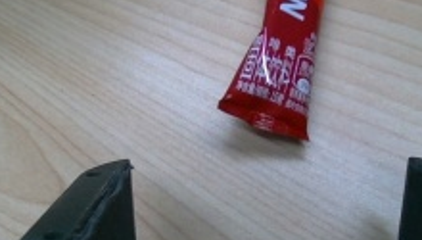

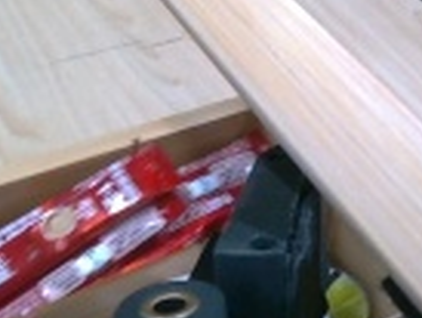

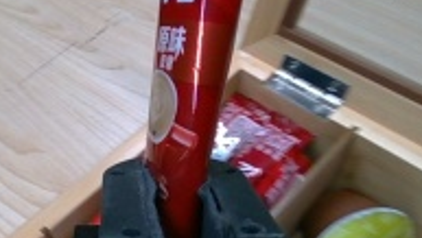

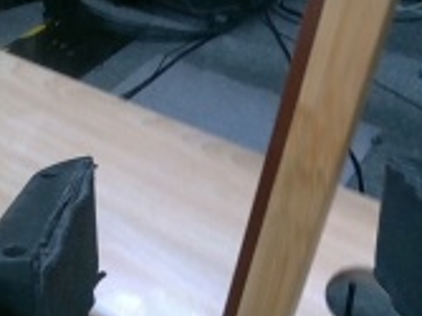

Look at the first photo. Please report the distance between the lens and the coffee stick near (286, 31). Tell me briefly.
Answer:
Somewhere near 12.8 cm.
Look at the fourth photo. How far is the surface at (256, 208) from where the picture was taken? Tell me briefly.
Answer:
Close to 19.0 cm.
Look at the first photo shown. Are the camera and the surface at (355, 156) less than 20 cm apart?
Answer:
yes
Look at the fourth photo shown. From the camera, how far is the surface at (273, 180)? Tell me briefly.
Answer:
Close to 18.4 cm.
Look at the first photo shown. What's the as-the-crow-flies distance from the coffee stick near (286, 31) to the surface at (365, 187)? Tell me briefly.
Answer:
~5.2 cm
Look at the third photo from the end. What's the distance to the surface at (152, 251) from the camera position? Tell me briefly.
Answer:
Around 29.7 cm.
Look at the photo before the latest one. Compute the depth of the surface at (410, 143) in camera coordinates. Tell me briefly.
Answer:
The surface at (410, 143) sits about 23.9 cm away.
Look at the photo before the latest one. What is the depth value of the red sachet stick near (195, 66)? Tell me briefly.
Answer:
8.5 cm, roughly.
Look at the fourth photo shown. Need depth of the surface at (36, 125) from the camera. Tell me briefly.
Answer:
It's roughly 25.3 cm from the lens.
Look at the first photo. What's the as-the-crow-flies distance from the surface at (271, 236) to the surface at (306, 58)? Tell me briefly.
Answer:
The distance is about 5.4 cm.
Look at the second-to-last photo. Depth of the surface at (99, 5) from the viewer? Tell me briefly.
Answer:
42.9 cm or so.
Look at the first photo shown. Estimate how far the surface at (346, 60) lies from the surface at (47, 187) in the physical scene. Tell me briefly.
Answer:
I'd say 10.0 cm.
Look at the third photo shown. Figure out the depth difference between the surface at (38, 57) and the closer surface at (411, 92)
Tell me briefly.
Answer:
Just about 14.7 cm.
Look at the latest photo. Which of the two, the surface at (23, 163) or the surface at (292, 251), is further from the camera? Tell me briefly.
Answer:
I think the surface at (23, 163).
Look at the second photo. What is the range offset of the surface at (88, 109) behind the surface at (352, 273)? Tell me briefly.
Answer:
It's 15.1 cm deeper.
